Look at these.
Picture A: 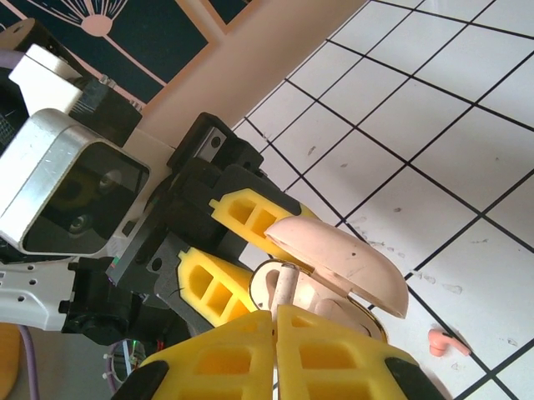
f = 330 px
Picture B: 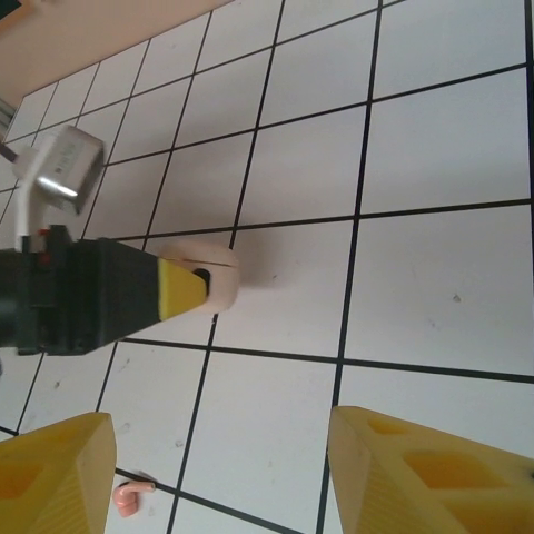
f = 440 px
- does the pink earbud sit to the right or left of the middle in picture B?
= left
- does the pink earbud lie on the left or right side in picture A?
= right
